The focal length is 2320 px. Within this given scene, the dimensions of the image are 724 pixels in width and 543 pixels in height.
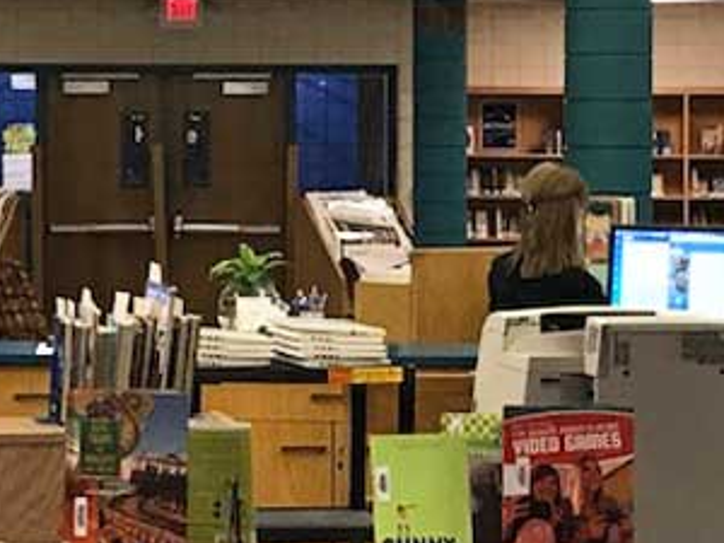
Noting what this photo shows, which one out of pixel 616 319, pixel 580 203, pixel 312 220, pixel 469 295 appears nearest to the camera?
pixel 616 319

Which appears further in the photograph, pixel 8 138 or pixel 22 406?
pixel 8 138

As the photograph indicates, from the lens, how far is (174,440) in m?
3.83

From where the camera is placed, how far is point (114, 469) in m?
3.82

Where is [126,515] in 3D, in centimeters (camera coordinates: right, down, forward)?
(-39, 40, 384)

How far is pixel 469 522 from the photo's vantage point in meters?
3.90

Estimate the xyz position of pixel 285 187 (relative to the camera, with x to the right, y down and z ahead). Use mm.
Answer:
(-573, -637, 17536)

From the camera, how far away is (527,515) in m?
3.85

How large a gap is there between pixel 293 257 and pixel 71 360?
11590 millimetres

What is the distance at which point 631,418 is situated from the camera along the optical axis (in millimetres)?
3867

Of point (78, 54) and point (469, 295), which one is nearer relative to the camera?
point (469, 295)

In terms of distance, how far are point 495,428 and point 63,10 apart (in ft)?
44.2

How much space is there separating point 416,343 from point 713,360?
14.3 ft

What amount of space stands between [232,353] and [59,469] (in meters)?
2.89

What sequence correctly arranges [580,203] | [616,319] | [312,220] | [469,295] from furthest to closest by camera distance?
[312,220] > [469,295] > [580,203] > [616,319]

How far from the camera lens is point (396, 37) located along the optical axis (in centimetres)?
1735

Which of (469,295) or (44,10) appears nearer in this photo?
(469,295)

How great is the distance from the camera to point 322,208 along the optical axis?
50.5 feet

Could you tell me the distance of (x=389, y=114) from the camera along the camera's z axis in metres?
17.4

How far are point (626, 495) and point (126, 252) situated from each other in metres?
13.8

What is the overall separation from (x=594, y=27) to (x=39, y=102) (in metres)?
6.04

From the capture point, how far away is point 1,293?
11.9 meters

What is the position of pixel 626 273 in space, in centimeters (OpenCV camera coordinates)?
(94, 1, 842)
